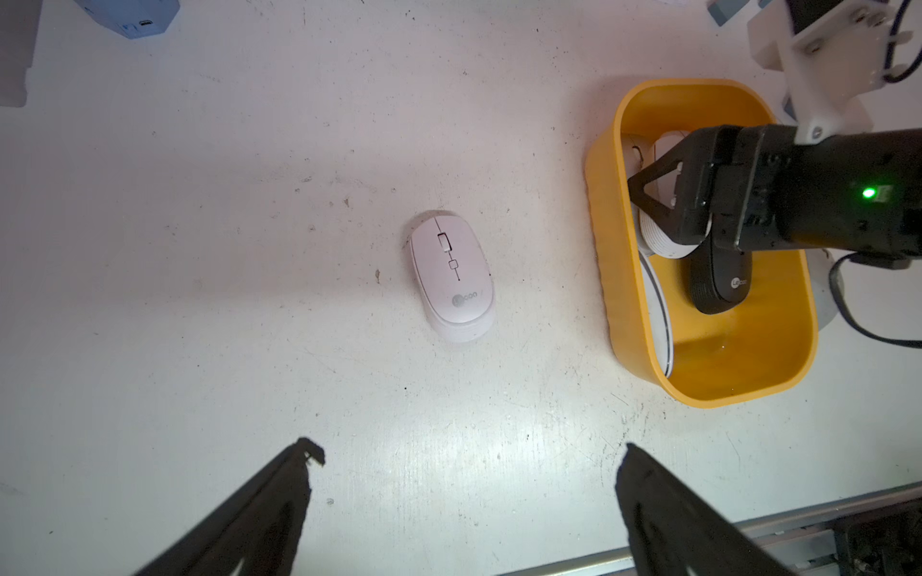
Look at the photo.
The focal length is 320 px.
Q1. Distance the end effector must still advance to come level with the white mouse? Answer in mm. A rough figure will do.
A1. The forward offset of the white mouse from the gripper's fingertips along the tool axis is 171 mm.

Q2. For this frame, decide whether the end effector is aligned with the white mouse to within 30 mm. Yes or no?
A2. yes

